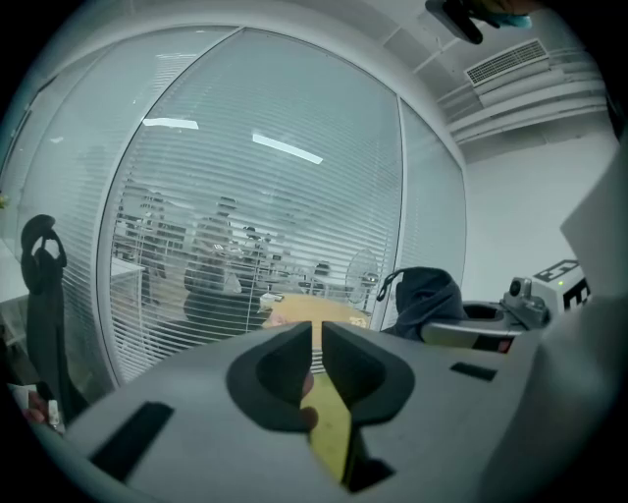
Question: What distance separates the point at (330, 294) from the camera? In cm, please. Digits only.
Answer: 47.9

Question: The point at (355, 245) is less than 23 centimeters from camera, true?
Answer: No

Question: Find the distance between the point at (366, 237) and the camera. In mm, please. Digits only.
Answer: 525

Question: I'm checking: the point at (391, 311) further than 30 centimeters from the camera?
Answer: Yes

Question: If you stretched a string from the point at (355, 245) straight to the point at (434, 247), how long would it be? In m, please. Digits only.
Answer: 0.564

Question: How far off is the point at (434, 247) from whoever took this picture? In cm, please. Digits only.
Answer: 70.2

